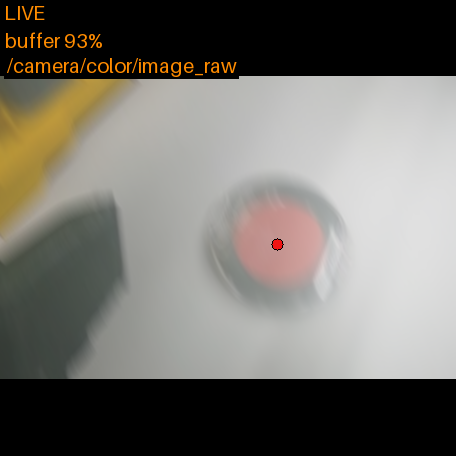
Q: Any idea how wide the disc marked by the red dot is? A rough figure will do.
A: 63 mm.
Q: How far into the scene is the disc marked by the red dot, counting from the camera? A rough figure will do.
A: 171 mm.
